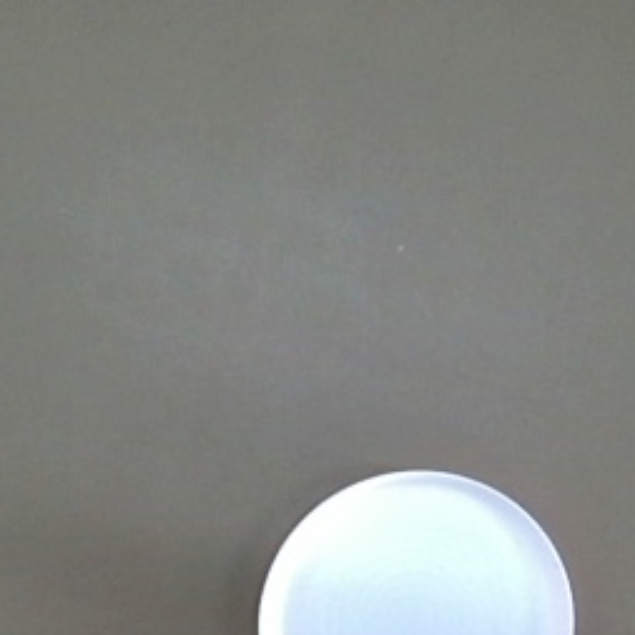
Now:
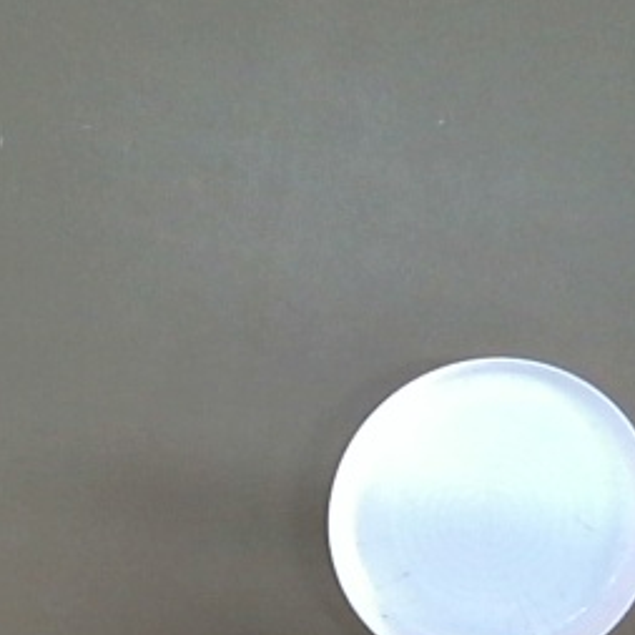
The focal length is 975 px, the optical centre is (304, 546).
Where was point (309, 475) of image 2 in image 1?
[245, 565]
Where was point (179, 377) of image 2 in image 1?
[127, 457]
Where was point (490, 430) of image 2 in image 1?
[421, 538]
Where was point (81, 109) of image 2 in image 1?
[60, 193]
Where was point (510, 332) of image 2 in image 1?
[448, 448]
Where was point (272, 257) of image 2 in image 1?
[229, 353]
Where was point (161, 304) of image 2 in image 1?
[118, 386]
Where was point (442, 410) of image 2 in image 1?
[378, 515]
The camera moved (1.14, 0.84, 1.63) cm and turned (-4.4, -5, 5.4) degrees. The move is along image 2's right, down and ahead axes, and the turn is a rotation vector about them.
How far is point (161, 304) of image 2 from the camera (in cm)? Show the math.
Same point in image 1: (118, 386)
Lens distortion: small
Corrected for the turn = (118, 386) rotated by (4.4, 5, -5.4) degrees = (185, 325)
Parallax in x = 185 − 161 = 24 px
Pixels from centre = 185 − 304 = -119 px
Depth = (focal length × move right − pixels from centre × move ahead) / parallax = (975 × 1.14 − (-119) × 1.63) / 24 = (1111.5 − (-193.97)) / 24 = 1305.47 / 24 = 54.4 cm
